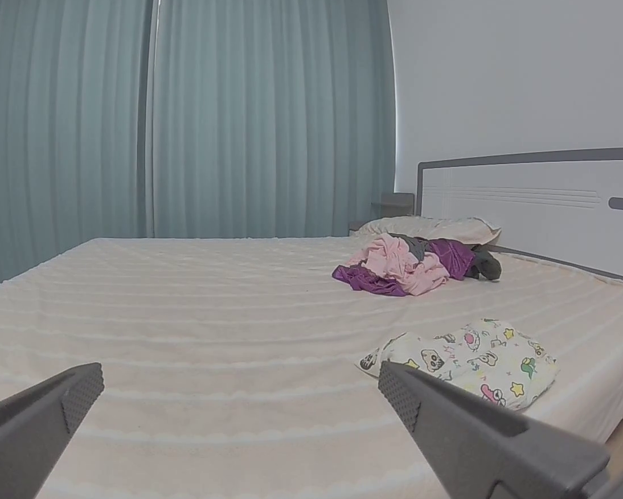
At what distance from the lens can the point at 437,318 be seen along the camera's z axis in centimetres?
64.8

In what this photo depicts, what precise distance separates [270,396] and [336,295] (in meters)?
0.426

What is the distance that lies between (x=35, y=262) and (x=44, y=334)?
175.9 cm

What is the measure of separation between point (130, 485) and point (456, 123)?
1.946m

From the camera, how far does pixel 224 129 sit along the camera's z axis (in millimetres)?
1714

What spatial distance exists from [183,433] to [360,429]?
0.658ft

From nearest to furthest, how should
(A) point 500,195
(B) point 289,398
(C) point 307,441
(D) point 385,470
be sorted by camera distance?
(D) point 385,470 → (C) point 307,441 → (B) point 289,398 → (A) point 500,195

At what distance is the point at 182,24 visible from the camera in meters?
1.464

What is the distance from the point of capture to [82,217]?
5.000 ft

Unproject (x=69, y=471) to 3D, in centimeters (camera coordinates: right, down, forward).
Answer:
(-21.0, 22.2, 18.0)

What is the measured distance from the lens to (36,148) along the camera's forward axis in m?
1.302

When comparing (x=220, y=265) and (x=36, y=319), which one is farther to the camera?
(x=220, y=265)

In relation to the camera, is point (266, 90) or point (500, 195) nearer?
point (500, 195)

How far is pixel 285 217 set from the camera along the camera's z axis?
197.1 cm

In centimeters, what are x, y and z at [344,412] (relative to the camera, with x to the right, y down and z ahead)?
(4.8, 20.2, 35.2)

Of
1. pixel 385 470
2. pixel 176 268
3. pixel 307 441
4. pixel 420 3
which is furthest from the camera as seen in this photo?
pixel 420 3

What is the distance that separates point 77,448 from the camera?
0.208 metres

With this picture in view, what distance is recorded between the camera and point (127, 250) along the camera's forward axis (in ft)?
3.568

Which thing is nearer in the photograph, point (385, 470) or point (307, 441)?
point (385, 470)

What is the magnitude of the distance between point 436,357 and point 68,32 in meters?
2.473

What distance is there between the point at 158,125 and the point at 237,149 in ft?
1.763

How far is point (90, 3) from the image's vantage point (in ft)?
3.919

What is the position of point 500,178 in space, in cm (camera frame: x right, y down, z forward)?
(93.2, -31.9, 134.0)
